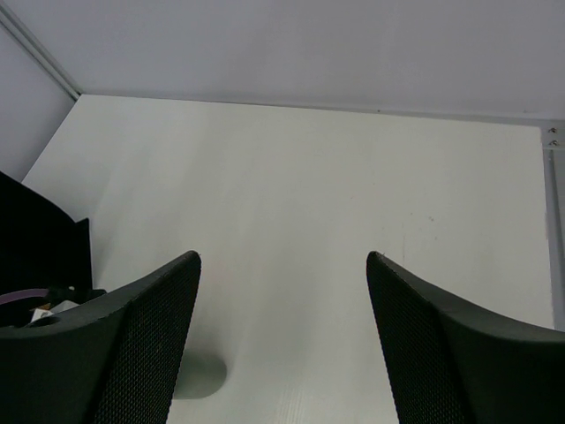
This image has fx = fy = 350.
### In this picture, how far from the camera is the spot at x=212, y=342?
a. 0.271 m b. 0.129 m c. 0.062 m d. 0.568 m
d

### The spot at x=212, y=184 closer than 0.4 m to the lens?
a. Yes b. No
b

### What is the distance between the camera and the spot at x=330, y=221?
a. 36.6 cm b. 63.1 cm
b

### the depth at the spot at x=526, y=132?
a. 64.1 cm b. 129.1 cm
a

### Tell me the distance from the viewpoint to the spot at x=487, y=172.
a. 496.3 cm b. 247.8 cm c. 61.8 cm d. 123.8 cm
c

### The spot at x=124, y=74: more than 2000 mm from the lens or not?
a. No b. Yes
a

